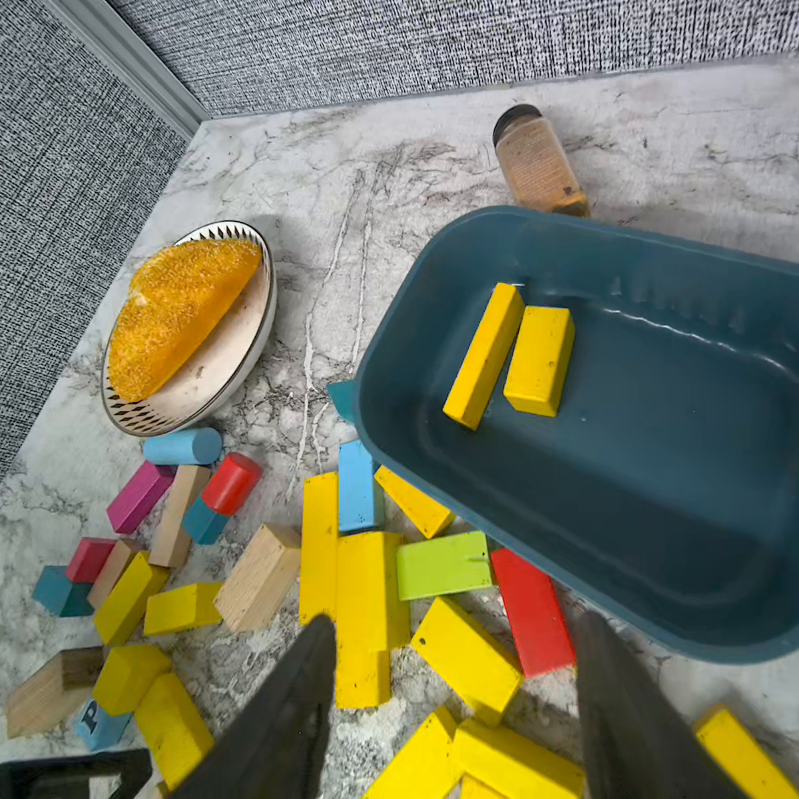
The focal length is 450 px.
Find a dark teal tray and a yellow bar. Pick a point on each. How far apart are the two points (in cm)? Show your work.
Dark teal tray: at (692, 497), depth ≈ 24.2 cm
Yellow bar: at (501, 320), depth ≈ 29.1 cm
Gap in the image plane ≈ 13.8 cm
Depth gap = 29.1 - 24.2 = 4.9 cm
Distance = √(gap in the image plane² + depth gap²) = √(13.8² + 4.9²) = 14.6 cm
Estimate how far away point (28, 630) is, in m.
0.412
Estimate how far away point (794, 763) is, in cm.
19.5
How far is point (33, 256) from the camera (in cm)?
54.6
